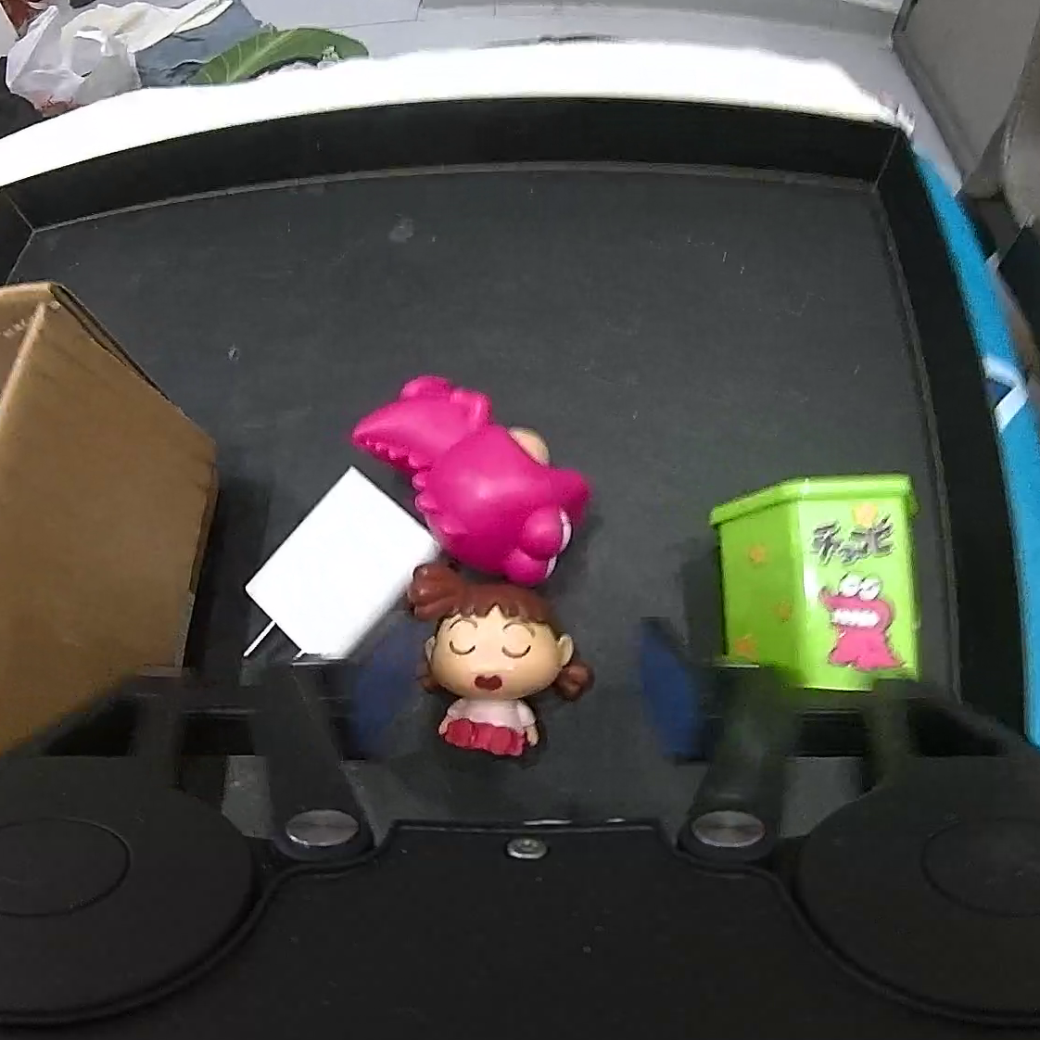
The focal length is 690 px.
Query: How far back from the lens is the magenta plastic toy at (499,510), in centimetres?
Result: 17.0 centimetres
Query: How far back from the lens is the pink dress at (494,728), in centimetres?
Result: 16.1 centimetres
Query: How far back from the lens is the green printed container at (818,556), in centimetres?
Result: 14.4 centimetres
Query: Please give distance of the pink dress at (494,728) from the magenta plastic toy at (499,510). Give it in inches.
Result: 2.1 inches
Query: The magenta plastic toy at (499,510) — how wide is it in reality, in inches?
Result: 1.4 inches
